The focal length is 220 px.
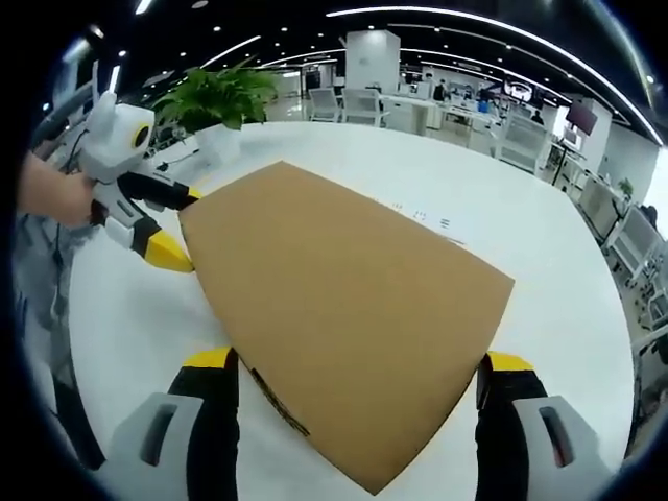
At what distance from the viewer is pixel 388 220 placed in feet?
0.54

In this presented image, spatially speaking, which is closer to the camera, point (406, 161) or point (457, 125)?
point (406, 161)

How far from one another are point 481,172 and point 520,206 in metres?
0.17

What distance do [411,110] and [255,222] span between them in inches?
118.35

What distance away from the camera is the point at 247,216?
0.18 meters

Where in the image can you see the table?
[543,261]

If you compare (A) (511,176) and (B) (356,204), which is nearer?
(B) (356,204)

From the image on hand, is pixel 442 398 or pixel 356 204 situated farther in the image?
pixel 356 204

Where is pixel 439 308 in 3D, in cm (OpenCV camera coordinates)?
(4.9, 2.9, 11.0)

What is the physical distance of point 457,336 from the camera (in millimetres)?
98

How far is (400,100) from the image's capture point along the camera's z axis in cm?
229.6

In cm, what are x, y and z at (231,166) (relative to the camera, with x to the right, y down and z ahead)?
(-33.7, -24.9, 52.1)

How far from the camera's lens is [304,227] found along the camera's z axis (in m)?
0.16

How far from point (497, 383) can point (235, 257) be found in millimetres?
171

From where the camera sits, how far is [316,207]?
182mm

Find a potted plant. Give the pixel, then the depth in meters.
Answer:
(219, 99), 0.398 meters

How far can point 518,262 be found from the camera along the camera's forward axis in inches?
10.48

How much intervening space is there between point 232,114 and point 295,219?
528 mm

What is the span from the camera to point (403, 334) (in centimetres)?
10.1
